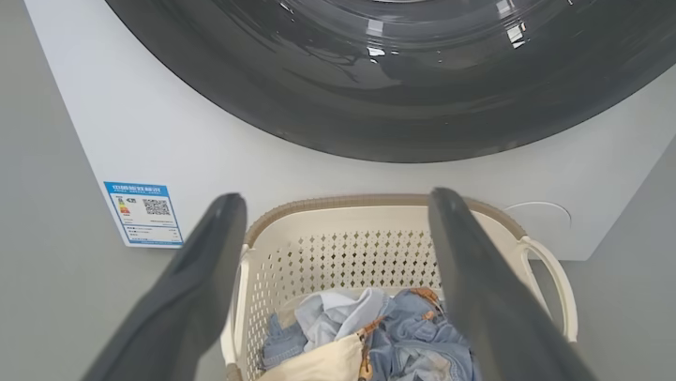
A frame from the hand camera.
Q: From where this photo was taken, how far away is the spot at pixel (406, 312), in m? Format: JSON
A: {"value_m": 0.494}
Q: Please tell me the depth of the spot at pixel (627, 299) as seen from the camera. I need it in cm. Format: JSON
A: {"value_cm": 56.7}
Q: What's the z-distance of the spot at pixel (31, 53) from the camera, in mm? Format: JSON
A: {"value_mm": 843}
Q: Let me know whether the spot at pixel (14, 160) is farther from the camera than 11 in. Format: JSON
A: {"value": true}
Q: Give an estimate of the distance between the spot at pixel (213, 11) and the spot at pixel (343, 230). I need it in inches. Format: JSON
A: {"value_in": 10.8}
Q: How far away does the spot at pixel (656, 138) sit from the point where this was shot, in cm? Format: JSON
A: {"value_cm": 42.8}
